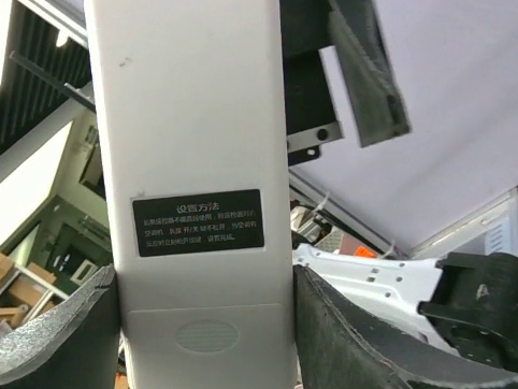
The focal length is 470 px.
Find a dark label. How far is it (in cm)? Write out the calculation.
Location: (204, 222)
Edge pixels: (137, 228), (261, 218)
Span in the image = sqrt((261 - 137)^2 + (228 - 218)^2) = 124 px
Actual span: about 3.5 cm
Distance from the camera = focal length * actual span / span in the image = 470 * 3.5 / 124 = 13.3 cm
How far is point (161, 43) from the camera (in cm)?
12.3
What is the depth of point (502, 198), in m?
0.66
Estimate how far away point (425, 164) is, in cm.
67.4
